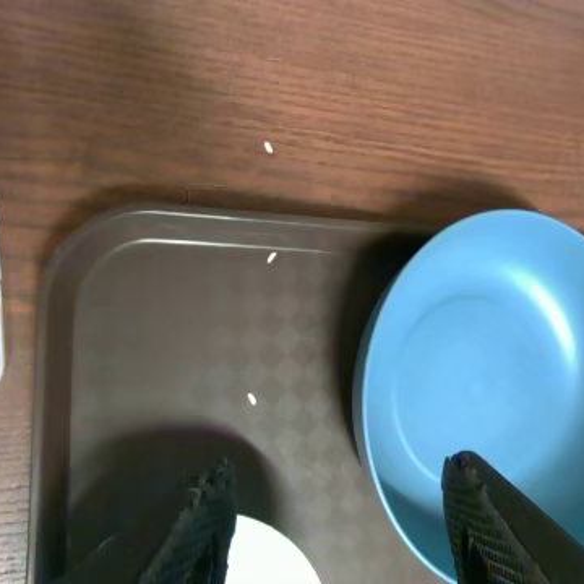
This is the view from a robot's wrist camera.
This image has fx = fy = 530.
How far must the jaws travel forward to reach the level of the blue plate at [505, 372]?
approx. 20.4 cm
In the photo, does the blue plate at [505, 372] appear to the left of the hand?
nope
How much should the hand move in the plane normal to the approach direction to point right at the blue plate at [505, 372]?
right by 10.7 cm and down by 11.7 cm
